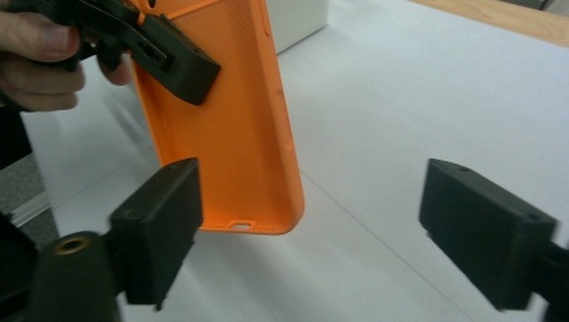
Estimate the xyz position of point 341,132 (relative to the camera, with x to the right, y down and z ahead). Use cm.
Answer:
(5.6, -2.8, 28.3)

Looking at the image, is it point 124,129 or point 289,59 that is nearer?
point 124,129

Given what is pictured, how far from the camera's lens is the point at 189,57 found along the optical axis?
0.12 metres

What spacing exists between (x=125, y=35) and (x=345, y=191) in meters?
0.19

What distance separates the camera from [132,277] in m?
0.07

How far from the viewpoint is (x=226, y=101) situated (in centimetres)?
13.6

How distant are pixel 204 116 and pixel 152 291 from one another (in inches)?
3.62

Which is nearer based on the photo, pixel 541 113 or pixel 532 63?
pixel 541 113

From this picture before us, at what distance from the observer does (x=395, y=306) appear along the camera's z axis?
19.0 cm

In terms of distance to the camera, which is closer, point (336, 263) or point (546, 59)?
point (336, 263)

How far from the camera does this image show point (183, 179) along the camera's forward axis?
0.276ft

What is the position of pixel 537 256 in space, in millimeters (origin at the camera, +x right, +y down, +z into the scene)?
(54, 21, 62)

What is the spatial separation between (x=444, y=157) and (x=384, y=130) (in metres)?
0.06

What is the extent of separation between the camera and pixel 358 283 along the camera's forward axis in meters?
0.20

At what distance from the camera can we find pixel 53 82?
169mm

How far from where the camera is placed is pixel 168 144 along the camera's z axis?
15.7 centimetres

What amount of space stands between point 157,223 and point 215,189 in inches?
3.56
